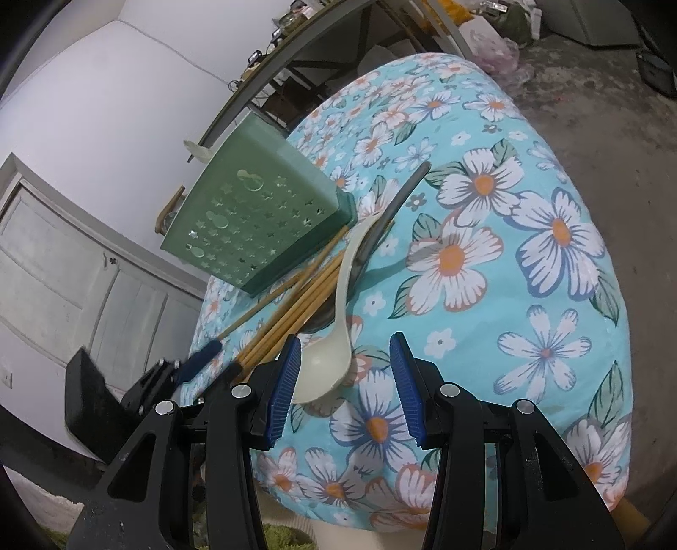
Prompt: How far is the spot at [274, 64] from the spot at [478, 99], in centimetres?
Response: Straight line: 75.2cm.

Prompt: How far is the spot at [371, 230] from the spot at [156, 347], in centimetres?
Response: Straight line: 171.5cm.

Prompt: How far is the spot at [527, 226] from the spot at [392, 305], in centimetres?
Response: Straight line: 10.2cm.

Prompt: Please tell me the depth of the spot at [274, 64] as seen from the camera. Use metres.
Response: It's about 0.609m away.

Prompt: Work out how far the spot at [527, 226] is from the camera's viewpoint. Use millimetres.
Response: It's 124mm away.

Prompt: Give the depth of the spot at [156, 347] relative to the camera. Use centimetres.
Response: Somewhere near 129.5cm.

